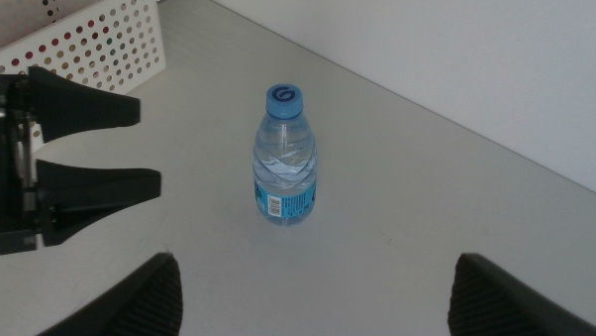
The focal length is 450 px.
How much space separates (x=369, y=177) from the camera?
0.533 m

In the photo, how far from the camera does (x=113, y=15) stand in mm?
520

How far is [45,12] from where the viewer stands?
0.626 m

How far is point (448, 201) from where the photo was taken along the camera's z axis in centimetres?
51.4

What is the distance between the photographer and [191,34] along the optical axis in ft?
2.350

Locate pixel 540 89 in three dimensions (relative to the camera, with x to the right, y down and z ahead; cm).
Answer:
(26.9, -8.7, 50.4)

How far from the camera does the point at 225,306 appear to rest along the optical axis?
42.2cm

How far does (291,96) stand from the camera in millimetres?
380

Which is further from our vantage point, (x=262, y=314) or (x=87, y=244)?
(x=87, y=244)

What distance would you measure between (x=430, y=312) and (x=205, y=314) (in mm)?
211

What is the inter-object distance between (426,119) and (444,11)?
0.143 m

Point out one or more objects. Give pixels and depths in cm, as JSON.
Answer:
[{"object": "bottle", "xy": [287, 164], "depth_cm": 40.7}, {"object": "dustbin", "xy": [87, 40], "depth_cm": 50.6}]

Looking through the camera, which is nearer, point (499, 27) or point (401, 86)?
point (499, 27)

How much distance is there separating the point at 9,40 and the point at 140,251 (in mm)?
378

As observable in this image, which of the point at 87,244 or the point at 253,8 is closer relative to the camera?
the point at 87,244

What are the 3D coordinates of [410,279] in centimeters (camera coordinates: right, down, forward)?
(11.2, 11.0, 44.9)

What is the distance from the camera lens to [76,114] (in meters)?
0.306

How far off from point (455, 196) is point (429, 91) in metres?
0.156
